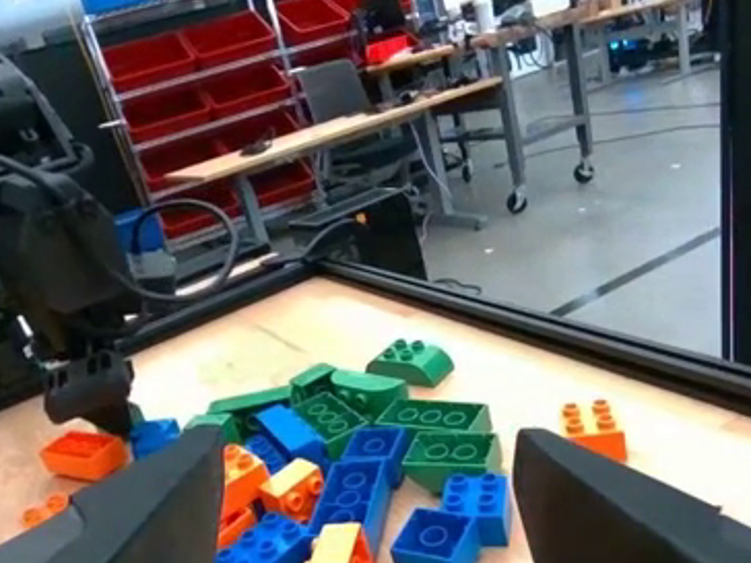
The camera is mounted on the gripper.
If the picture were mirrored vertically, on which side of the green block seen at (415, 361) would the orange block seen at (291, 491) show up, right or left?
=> left
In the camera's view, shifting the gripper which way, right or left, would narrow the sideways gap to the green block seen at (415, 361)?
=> right
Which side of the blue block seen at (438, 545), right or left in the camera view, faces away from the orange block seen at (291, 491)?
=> right
